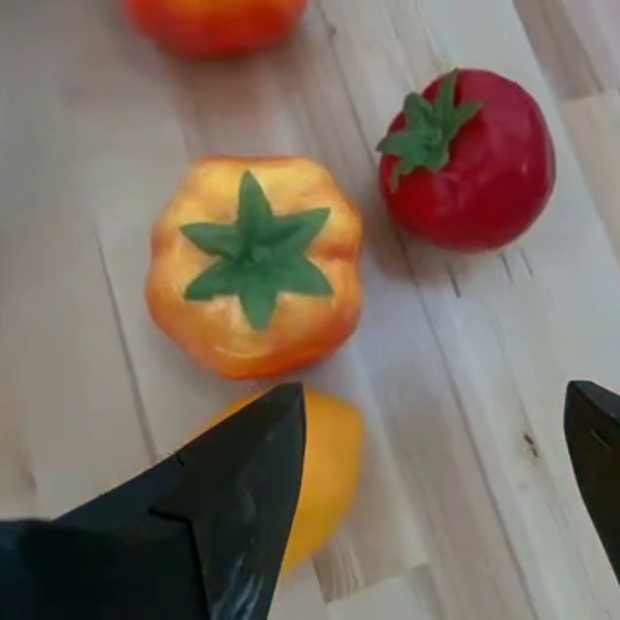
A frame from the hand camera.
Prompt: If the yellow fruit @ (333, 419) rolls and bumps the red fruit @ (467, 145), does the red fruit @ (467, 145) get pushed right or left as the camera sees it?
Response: Right

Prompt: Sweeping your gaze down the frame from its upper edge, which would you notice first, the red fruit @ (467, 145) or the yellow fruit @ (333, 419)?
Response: The red fruit

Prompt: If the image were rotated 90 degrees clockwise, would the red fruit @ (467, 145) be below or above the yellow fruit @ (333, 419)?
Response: Below

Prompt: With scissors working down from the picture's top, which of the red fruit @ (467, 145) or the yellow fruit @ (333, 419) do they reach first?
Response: The red fruit

